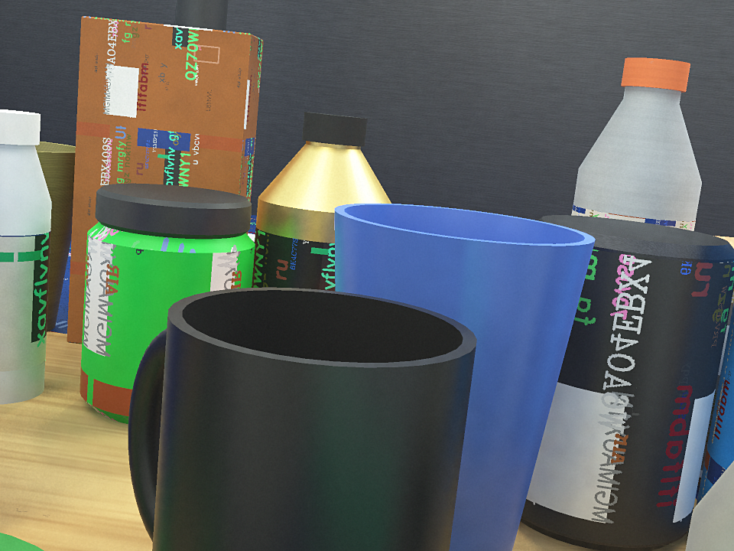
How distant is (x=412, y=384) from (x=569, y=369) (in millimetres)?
149

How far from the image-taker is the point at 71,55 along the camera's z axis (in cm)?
115.0

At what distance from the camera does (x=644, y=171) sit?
408 millimetres

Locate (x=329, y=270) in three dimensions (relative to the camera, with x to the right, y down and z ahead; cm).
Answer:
(-1.7, -0.2, 40.1)

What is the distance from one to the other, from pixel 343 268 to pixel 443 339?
2.36 inches

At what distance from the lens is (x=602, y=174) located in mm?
417

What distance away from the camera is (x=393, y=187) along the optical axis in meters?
1.05

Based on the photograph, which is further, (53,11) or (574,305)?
(53,11)

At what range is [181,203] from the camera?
363mm

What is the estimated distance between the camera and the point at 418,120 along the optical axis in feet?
3.37

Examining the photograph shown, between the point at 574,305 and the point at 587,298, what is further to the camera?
the point at 587,298

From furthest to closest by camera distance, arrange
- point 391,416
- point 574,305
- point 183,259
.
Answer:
1. point 183,259
2. point 574,305
3. point 391,416

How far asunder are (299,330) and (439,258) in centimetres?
4.2

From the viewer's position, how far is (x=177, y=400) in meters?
0.18

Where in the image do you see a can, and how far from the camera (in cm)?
(633, 388), 29.7 cm

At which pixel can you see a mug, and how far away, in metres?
[300,423], 0.163 metres

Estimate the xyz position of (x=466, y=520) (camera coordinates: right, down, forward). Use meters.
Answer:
(0.029, 0.071, 0.258)

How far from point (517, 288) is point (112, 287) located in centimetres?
19.5

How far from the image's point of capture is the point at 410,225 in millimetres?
305
